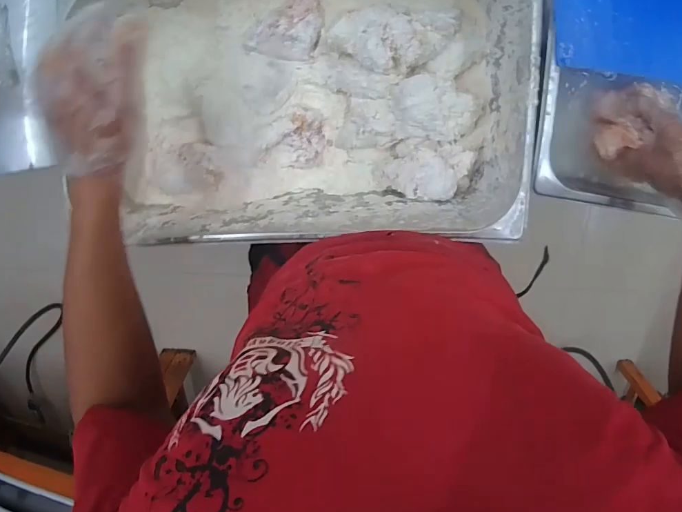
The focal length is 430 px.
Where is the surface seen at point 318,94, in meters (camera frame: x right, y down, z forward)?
(-0.032, -0.204, 0.511)

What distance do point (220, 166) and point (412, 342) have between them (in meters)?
0.345

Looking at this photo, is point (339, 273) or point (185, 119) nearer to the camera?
point (339, 273)

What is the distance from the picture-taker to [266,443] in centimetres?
19.2

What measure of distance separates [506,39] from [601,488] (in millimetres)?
445

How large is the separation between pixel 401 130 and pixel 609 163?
0.268 metres

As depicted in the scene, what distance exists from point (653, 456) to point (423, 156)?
403 mm

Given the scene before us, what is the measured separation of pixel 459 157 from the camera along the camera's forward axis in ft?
1.590

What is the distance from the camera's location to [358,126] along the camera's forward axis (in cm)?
50.0

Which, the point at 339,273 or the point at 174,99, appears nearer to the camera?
the point at 339,273

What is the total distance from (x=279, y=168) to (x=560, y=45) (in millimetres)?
368

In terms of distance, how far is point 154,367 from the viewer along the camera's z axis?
38.1 cm

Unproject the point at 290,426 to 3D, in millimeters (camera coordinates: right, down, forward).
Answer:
(-27, 84, 199)

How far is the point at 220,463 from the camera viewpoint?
0.185m

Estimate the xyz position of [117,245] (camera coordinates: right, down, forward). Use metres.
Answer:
(-0.196, -0.013, 0.335)

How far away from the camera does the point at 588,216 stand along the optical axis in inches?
56.74

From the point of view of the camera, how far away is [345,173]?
1.790 feet

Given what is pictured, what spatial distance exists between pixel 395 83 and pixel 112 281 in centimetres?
36.4

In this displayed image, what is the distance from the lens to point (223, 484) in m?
0.175

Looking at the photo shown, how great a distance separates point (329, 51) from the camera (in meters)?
0.464
